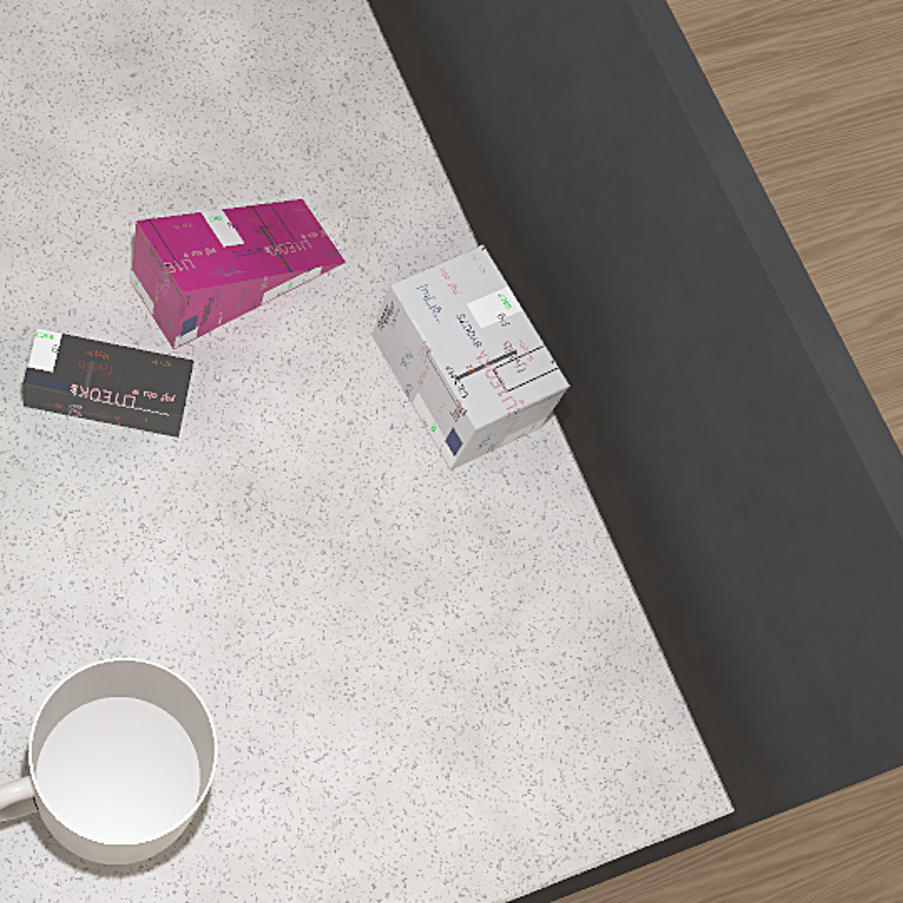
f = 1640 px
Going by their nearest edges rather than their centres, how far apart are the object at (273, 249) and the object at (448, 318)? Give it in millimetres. 46
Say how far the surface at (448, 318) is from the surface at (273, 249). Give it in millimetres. 115
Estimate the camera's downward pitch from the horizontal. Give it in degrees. 65
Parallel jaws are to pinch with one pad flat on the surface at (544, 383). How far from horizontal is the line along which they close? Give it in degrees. 89
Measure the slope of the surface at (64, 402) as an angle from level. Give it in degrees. 89
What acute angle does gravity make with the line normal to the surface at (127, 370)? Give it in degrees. 0
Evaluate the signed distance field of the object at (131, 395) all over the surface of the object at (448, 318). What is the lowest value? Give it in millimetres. 112
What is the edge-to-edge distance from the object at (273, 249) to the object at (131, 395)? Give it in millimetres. 18
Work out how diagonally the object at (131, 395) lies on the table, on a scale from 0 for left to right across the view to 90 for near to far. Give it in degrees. 7
